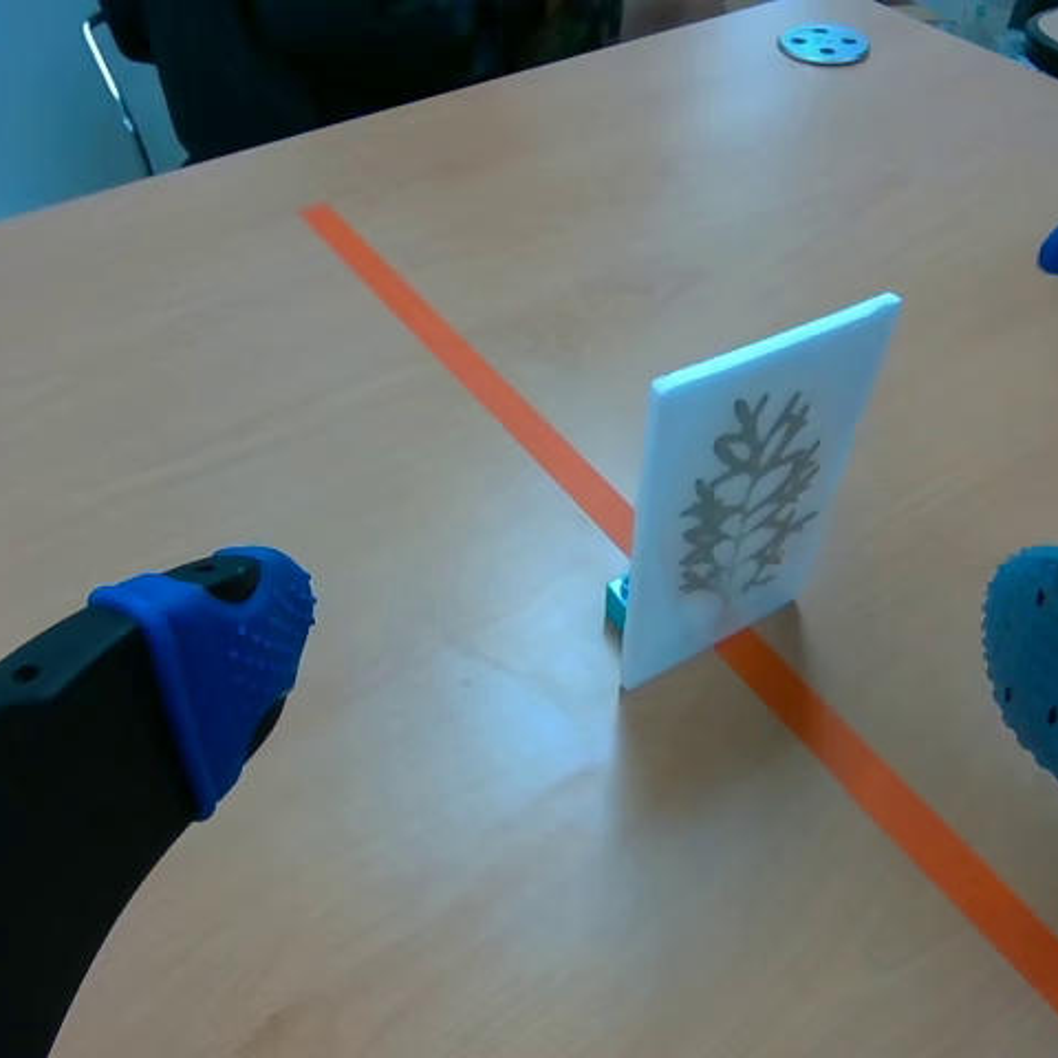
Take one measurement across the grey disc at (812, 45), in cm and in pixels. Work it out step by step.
Physical size ≈ 7.8 cm
Edges: (779, 45), (869, 45)
Size in the image = 869 - 779 = 90 px
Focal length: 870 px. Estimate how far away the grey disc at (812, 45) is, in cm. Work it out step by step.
Depth = focal length · physical size / size in the image = 870 · 7.8 / 90 = 75.4 cm
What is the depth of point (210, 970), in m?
0.27
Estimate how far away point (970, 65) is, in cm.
72.0
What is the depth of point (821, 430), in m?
0.28
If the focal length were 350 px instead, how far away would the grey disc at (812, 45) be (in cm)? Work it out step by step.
Depth = focal length · physical size / size in the image = 350 · 7.8 / 90 = 30.3 cm
